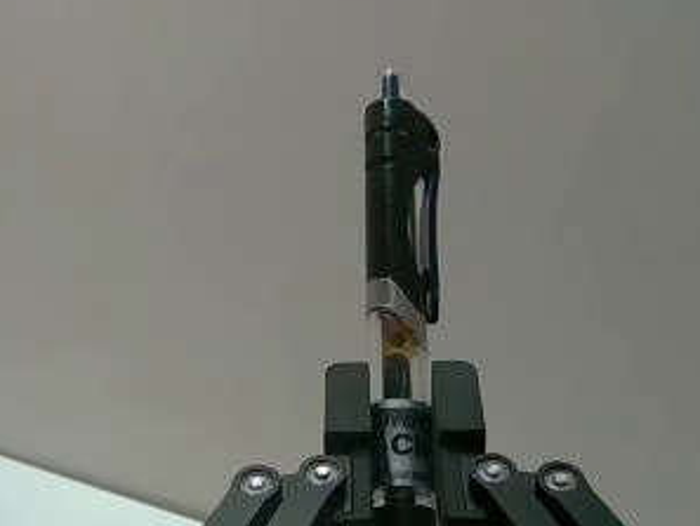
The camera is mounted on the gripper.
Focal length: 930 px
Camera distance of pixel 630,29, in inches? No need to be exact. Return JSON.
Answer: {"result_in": 12}
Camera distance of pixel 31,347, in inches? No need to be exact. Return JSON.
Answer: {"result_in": 23}
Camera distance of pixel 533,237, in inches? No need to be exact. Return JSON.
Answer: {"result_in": 14}
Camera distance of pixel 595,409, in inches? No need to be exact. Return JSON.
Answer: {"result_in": 14}
